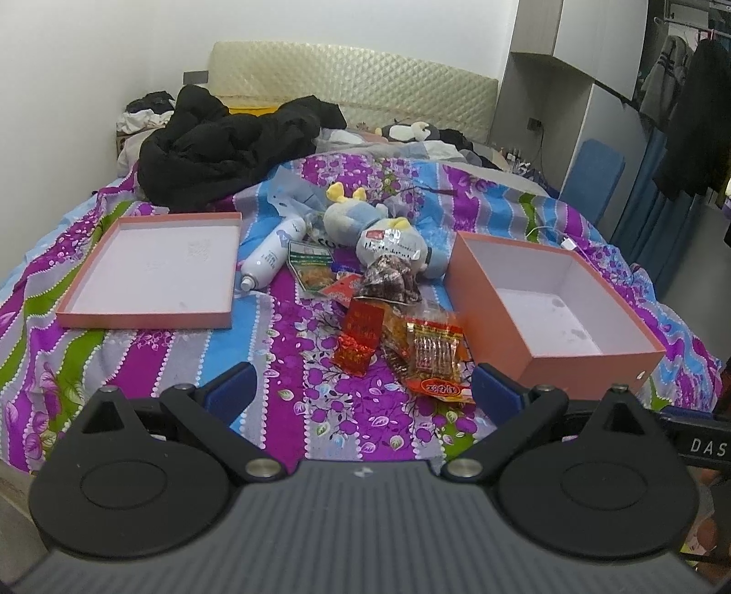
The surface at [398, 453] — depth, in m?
~0.355 metres
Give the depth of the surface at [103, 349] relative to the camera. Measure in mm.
~378 millimetres
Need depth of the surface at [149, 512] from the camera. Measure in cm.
~4.0 centimetres
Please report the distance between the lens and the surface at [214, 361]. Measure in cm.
~41.8 centimetres
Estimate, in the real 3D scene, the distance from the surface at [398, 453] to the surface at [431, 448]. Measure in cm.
~4.1 centimetres
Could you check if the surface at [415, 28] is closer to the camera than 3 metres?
Yes
